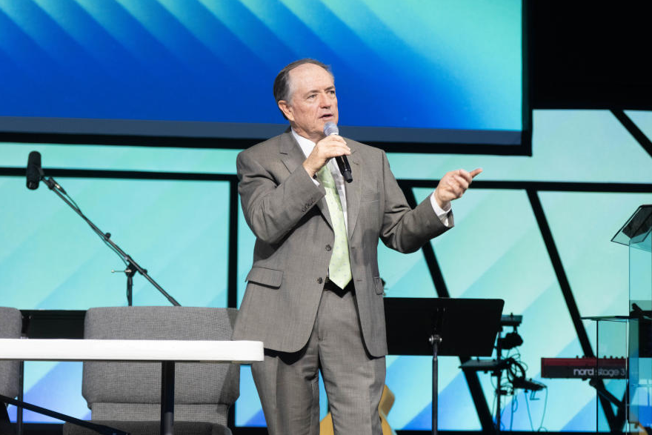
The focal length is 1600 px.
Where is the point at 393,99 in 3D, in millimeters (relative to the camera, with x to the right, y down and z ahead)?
(398, -699, 9480)

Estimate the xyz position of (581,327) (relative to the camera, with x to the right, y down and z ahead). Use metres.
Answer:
(1.59, 0.68, 9.93)

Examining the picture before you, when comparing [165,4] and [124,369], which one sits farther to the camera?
[165,4]

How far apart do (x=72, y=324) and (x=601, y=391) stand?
2.28 meters

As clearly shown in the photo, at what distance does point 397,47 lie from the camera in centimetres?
960

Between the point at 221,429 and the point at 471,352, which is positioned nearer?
the point at 221,429

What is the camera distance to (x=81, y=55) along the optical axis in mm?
9194

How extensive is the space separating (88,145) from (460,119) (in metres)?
2.21

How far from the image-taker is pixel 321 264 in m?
4.05

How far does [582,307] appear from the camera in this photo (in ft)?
32.6

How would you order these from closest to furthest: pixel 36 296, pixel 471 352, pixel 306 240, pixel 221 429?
pixel 306 240 < pixel 221 429 < pixel 471 352 < pixel 36 296

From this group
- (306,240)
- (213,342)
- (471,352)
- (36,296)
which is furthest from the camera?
(36,296)

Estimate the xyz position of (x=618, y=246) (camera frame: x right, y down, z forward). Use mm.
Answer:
(1819, 180, 9934)

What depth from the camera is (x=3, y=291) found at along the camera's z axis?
9240mm

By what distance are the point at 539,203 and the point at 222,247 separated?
203cm

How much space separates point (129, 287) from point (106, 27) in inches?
104

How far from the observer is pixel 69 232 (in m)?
9.35

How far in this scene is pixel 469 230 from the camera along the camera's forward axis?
991cm

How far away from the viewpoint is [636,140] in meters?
10.2

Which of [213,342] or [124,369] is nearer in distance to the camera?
[213,342]

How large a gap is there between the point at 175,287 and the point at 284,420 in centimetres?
548

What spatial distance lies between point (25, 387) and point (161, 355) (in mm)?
6950

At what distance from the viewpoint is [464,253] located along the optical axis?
988 centimetres
